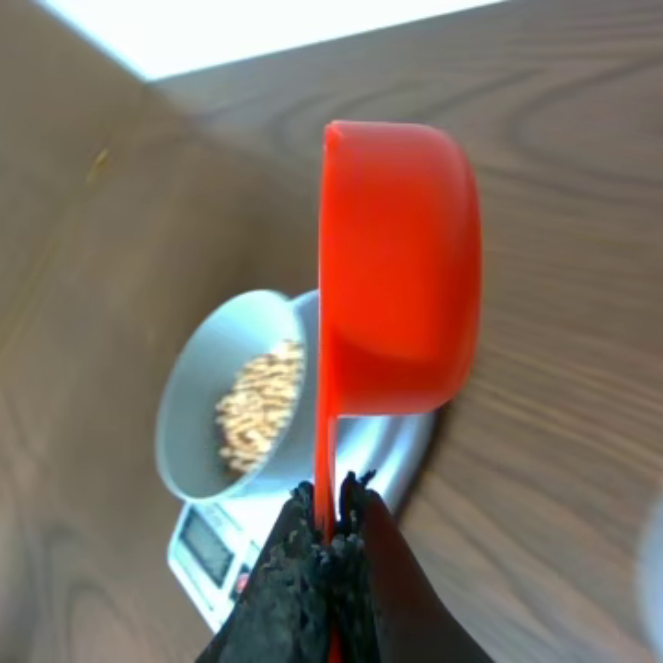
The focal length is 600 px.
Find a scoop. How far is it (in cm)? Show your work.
Position in the image: (398, 210)
Opposite edges: (319, 330), (476, 333)
Size in pixels = √((476 - 319)² + (333 - 330)²) = 157 px
Actual size ≈ 2.7 cm
Depth = focal length · actual size / size in pixels = 600 · 2.7 / 157 = 10.3 cm
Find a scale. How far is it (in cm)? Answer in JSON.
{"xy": [221, 527], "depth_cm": 38.4}
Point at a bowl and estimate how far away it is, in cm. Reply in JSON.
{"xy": [255, 321], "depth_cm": 36.1}
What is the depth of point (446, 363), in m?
0.102
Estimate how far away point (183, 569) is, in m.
0.402
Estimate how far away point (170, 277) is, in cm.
63.5
